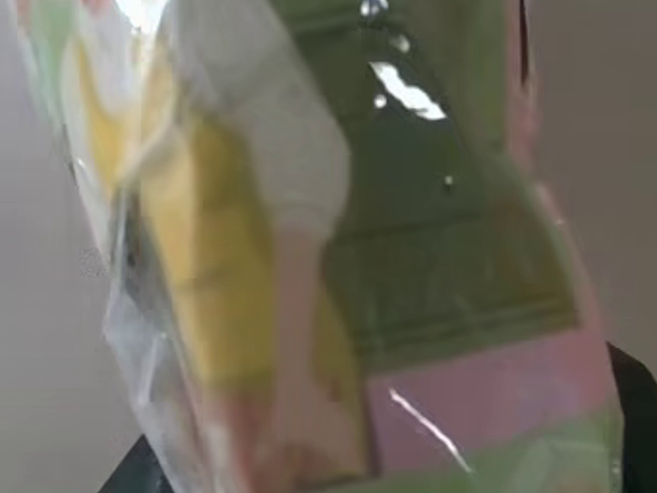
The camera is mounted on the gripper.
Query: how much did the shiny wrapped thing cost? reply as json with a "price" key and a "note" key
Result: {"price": null, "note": "can't tell from the photo"}
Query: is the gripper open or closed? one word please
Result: open
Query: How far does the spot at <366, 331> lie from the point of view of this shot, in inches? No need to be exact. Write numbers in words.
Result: Two inches.
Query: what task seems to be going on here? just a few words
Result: handling a plastic-wrapped item
